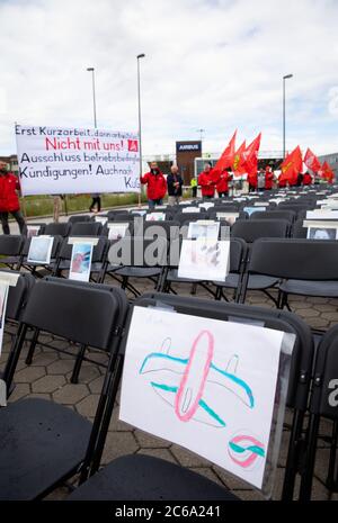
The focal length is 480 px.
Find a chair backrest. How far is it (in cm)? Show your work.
Pixel: (74, 312)
Opposite edges: (27, 303), (116, 321)
Apparent span = √((116 − 27)² + (321 − 303)²) = 91 px
True span ≈ 42.4 cm
Distance = focal length × true span ÷ apparent span = 480 × 42.4 ÷ 91 = 223.6 cm
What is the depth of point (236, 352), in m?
1.900
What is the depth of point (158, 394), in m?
1.987
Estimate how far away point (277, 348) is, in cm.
185.6
